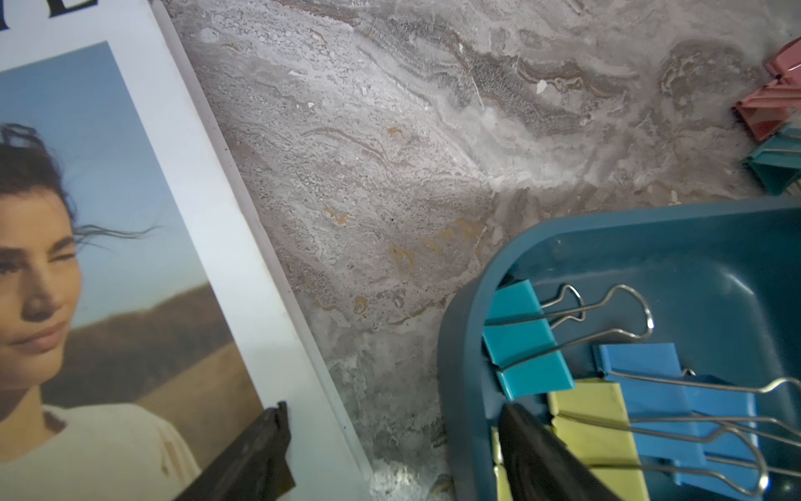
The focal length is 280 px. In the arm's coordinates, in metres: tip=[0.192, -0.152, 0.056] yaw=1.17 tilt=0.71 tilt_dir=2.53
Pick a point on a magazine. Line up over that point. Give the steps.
Magazine: pixel (157, 336)
Where the gripper would land: (380, 379)
Offset right in the image ≈ -0.080 m
Offset up in the image ≈ 0.024 m
Image right, in the arm's axes = (cos(yaw), sin(yaw)) = (cos(1.17), sin(1.17)) = (0.390, 0.921)
Image up, in the arm's axes = (-sin(yaw), cos(yaw)) = (-0.921, 0.390)
Move = offset right × image right + offset up × image up = -0.080 × (0.390, 0.921) + 0.024 × (-0.921, 0.390) = (-0.053, -0.064) m
Goal = tip + move = (0.192, -0.152) + (-0.053, -0.064) = (0.139, -0.216) m
Distance to move = √((-0.053)² + (-0.064)²) = 0.083 m
Lined up before moving (within 0.02 m)? 0.083 ≥ 0.02, so no
